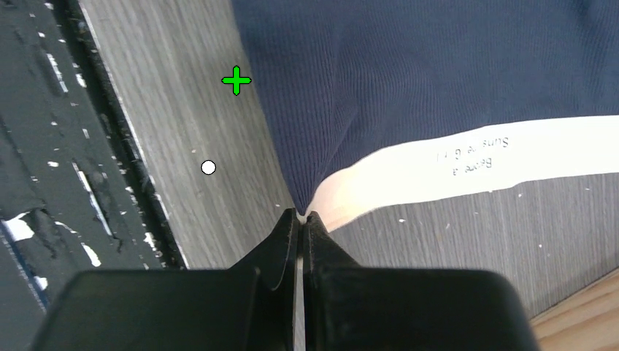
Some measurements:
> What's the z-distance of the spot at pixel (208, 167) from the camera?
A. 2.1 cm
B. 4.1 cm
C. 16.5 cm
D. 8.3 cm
C. 16.5 cm
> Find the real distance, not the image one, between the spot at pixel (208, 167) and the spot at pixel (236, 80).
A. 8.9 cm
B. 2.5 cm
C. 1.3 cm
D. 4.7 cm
D. 4.7 cm
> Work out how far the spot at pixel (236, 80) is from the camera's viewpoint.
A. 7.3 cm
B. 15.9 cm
B. 15.9 cm
